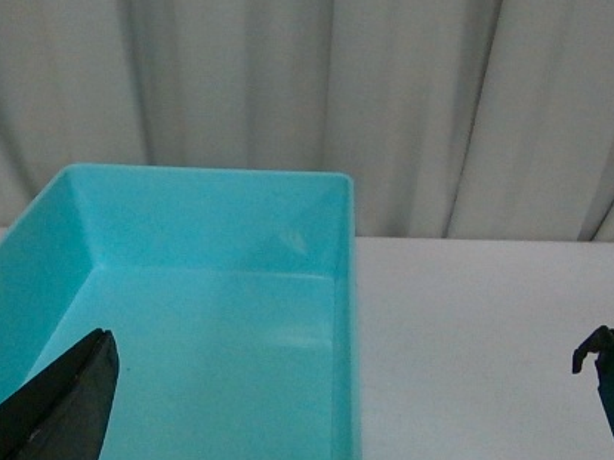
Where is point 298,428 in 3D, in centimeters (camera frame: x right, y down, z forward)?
(-0.6, 13.1, 39.4)

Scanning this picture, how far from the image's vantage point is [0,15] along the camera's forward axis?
0.47m

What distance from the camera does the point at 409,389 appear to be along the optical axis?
1.413ft

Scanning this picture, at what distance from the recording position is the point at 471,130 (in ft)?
1.72

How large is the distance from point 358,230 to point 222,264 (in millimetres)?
146

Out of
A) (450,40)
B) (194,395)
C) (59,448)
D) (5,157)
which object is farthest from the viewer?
(5,157)

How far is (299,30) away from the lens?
0.47 meters

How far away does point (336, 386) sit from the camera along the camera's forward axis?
0.41 m

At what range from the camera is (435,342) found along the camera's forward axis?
471 mm

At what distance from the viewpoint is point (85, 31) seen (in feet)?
1.49

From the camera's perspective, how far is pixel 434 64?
1.588 ft

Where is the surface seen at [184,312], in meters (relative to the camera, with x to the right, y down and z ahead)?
(-0.100, 0.067, 0.483)

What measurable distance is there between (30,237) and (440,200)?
360 millimetres

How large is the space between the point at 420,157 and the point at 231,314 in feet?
0.72

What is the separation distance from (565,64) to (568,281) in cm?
19.5

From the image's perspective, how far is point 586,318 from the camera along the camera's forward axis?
0.50 m

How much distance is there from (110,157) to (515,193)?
0.38m

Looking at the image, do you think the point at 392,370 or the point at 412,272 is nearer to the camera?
the point at 392,370

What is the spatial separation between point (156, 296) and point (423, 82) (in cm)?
28.9

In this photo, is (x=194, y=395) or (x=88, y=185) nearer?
(x=194, y=395)

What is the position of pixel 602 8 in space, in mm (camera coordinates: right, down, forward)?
(223, -167, 442)

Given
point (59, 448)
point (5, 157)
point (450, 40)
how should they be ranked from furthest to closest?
point (5, 157) > point (450, 40) > point (59, 448)

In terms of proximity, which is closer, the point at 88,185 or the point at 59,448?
the point at 59,448
